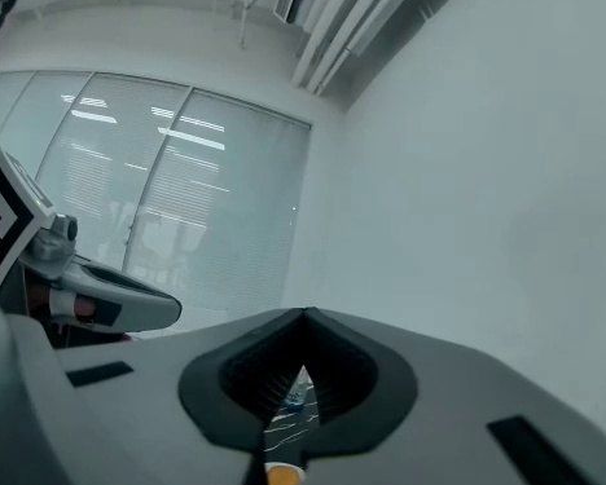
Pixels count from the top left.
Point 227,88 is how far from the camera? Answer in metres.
Looks like 1.248 m.

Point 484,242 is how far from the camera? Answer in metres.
Looks like 0.450 m.

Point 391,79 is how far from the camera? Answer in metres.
Looks like 0.929 m.

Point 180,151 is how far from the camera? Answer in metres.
Looks like 1.168 m.

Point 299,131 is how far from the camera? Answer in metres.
Looks like 1.469 m.

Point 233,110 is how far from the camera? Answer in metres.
Looks like 1.285 m.

